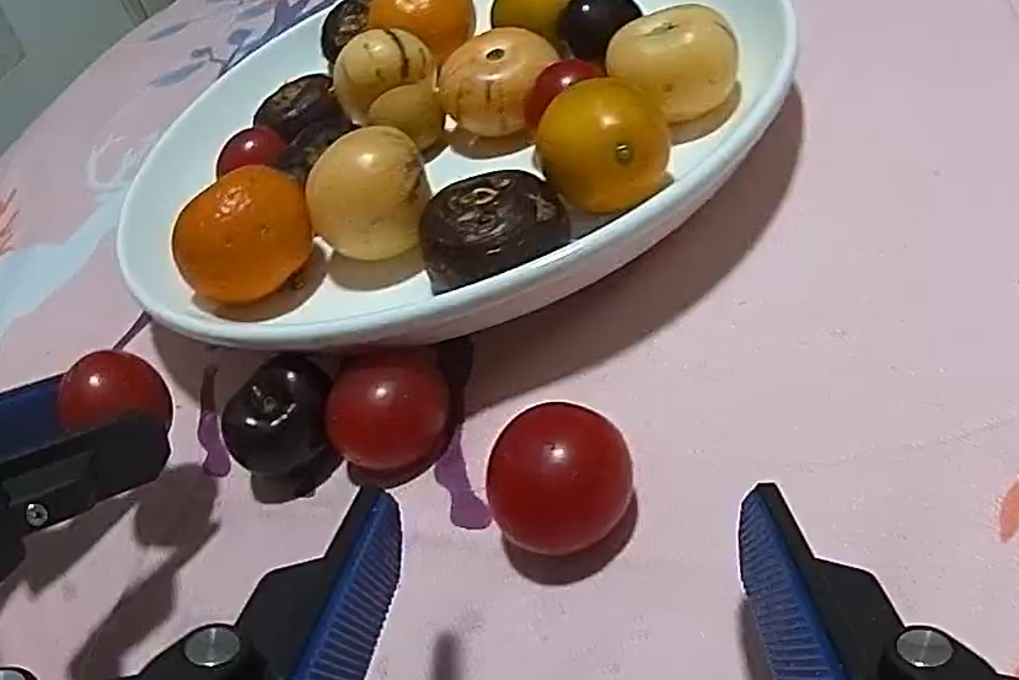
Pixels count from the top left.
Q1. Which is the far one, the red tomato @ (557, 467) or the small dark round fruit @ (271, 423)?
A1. The small dark round fruit, by depth.

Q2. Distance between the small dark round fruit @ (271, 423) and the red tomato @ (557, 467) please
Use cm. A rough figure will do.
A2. About 8 cm.

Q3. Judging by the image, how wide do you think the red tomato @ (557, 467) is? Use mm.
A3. Close to 29 mm.

